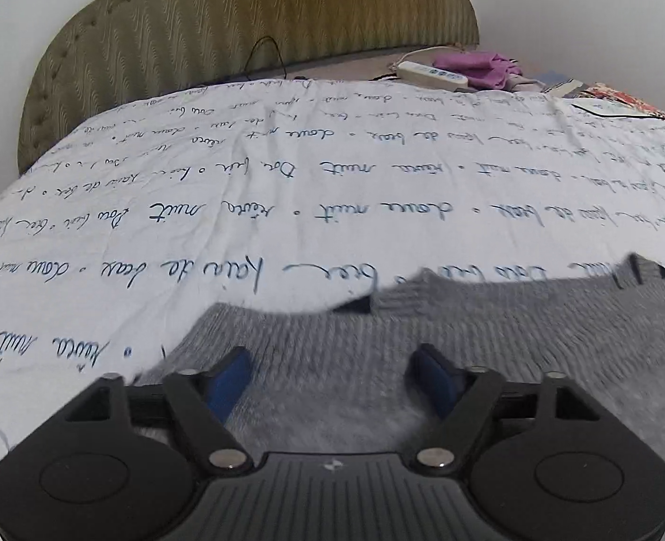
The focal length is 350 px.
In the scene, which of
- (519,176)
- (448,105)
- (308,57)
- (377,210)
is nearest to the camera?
(377,210)

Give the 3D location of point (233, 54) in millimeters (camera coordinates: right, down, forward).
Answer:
(-256, -561, 774)

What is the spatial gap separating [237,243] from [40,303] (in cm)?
14.7

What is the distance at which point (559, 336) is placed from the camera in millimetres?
145

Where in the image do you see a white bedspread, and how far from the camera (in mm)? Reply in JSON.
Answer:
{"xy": [289, 182], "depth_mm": 271}

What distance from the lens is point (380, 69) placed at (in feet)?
2.91

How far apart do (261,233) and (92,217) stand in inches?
6.45

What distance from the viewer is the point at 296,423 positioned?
4.68 inches

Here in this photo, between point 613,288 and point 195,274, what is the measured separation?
25.7 centimetres

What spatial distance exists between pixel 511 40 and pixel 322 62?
56.85 inches

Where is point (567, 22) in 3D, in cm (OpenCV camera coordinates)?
(129.9, -137.6, 126.9)

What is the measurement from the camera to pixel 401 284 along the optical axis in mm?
183

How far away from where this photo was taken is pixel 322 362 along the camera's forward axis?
0.14 metres

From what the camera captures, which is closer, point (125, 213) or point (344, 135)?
point (125, 213)

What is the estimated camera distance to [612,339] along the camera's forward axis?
141mm

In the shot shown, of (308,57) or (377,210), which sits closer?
(377,210)

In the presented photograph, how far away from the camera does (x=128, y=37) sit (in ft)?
1.84

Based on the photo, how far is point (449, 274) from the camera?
189 mm
